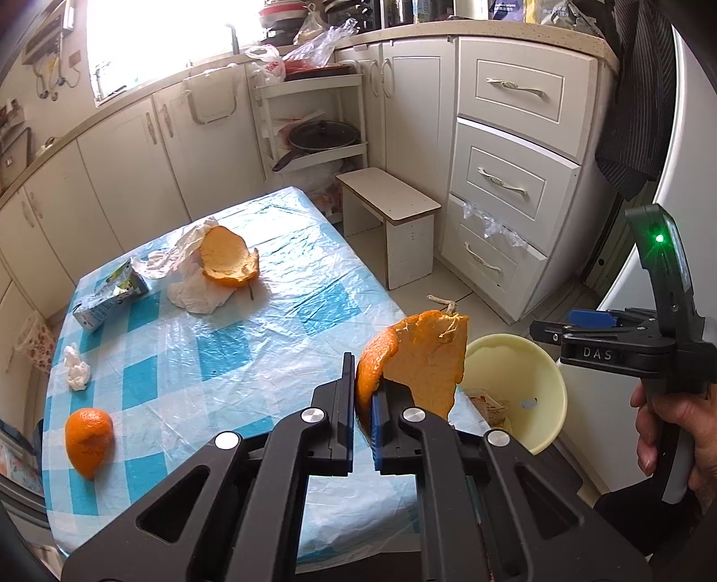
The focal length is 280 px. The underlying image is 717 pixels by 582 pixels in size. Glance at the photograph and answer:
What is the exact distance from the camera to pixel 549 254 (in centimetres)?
49.7

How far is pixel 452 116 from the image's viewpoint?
56.4cm

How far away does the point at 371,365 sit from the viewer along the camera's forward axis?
9.9 centimetres

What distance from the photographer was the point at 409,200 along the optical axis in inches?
30.35

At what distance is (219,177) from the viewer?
963 millimetres

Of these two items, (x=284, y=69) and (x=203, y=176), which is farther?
(x=203, y=176)

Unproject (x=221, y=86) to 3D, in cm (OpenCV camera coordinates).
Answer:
(-44.9, -68.0, 64.4)

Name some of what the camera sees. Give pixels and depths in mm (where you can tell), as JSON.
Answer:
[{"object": "small white stool", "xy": [389, 224], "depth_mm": 730}, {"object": "dark striped cloth", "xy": [628, 112]}, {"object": "open shelf rack", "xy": [329, 156], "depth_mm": 910}, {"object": "white drawers", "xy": [516, 188], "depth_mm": 491}]

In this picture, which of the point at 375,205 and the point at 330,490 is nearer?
the point at 330,490

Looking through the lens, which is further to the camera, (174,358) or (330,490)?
(174,358)

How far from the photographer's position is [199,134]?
0.802m

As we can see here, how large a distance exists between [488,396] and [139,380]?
579 mm

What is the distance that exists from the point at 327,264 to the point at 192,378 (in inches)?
7.57

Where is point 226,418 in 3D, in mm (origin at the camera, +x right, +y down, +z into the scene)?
(-106, 104, 191)

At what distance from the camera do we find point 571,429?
0.399 meters

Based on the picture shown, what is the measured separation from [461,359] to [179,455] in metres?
0.227

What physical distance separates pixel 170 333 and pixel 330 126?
0.979m

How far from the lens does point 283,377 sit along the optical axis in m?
0.217
